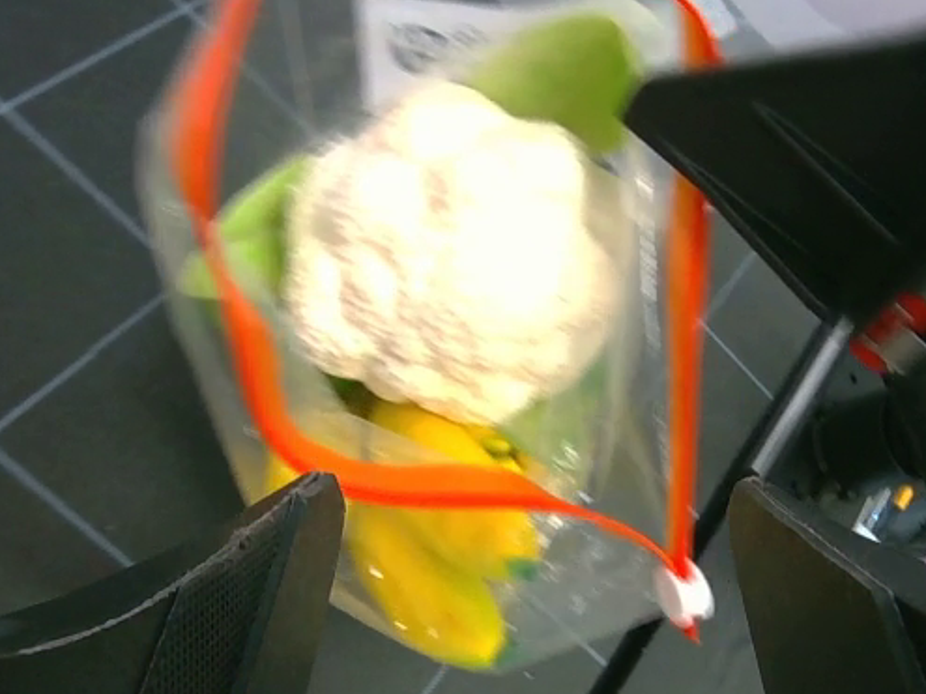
Question: Hey, how wide's the cauliflower? Use centimeters. A rough figure will do. Say it as you would aloud.
Answer: Ten centimetres

Question: what depth is the cauliflower at
Use centimeters. A rough figure will do. Say it as you would aloud.
Answer: Twenty centimetres

